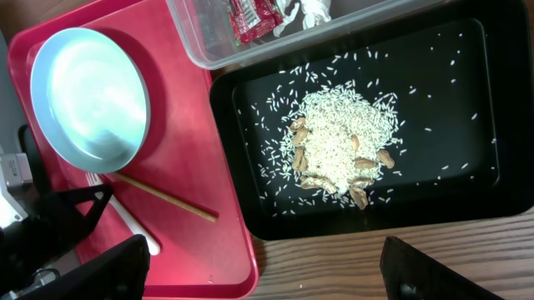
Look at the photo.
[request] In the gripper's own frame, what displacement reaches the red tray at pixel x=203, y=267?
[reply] Left by 8.8 cm, down by 23.8 cm and forward by 20.5 cm
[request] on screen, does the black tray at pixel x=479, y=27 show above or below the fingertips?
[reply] Above
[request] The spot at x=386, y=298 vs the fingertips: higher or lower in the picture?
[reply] Lower
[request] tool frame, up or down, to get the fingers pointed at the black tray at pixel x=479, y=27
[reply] Up
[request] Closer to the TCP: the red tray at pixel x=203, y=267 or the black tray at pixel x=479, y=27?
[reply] The black tray
